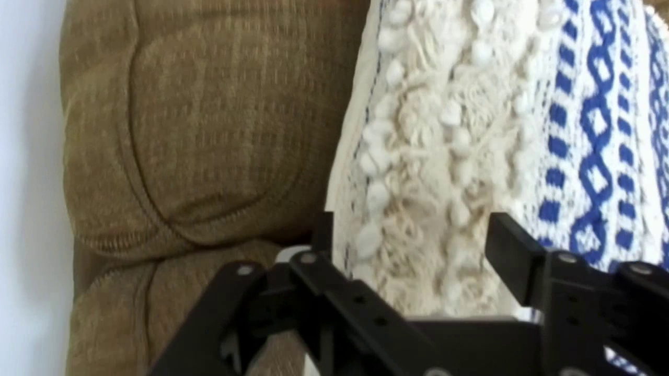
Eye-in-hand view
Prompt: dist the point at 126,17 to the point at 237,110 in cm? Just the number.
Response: 11.3

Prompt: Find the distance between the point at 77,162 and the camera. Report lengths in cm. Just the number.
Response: 27.7

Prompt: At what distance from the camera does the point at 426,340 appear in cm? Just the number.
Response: 7.7

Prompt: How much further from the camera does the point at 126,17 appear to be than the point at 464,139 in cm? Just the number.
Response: 9.3

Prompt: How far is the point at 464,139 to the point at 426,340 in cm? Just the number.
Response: 13.0

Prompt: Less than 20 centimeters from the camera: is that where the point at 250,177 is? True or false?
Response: False.

